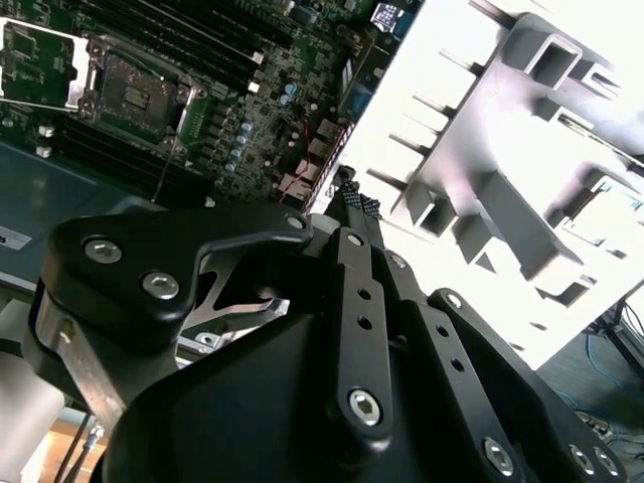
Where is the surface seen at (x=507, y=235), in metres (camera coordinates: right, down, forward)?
(0.149, -0.003, 0.317)

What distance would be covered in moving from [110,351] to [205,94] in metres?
0.300

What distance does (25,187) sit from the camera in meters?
0.323

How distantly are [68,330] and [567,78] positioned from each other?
38.3 centimetres

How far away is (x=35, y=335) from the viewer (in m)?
0.083

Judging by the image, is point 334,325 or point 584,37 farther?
point 584,37

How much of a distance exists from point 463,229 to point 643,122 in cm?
17.4

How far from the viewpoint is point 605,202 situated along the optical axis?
0.367 metres

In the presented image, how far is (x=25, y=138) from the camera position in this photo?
35.4cm

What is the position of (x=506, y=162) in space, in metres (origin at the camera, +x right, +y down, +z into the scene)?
(0.172, -0.071, 0.366)

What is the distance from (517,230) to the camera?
0.307m

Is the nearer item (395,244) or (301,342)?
(301,342)

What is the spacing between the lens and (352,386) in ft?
0.215

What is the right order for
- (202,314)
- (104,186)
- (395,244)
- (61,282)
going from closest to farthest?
(61,282)
(202,314)
(104,186)
(395,244)

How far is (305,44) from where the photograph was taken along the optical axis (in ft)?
1.005

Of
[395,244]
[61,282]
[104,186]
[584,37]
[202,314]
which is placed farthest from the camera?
[395,244]

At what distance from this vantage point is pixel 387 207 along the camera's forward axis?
1.312 feet

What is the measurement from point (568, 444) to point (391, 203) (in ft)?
1.083

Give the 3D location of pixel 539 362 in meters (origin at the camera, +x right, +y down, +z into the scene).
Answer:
(0.284, 0.159, 0.512)

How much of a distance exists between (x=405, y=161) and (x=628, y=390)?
203.6 centimetres

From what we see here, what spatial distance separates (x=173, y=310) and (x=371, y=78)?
183 mm

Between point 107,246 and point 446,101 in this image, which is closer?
point 107,246

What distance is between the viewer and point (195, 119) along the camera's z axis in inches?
13.34
